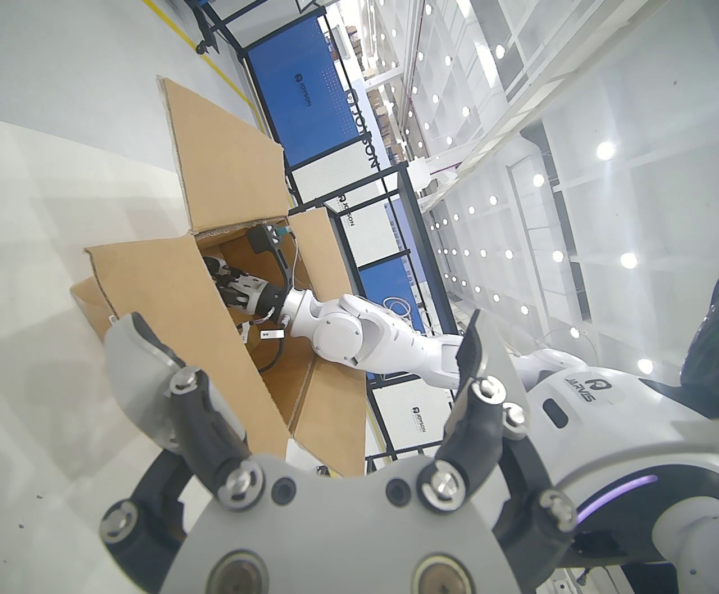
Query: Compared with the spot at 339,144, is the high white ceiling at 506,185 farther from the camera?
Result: Yes.
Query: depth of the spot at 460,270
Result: 6.55 m.
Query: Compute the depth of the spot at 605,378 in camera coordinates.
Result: 0.41 m.
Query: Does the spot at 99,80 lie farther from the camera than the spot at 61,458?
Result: Yes.
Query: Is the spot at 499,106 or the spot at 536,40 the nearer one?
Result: The spot at 536,40.
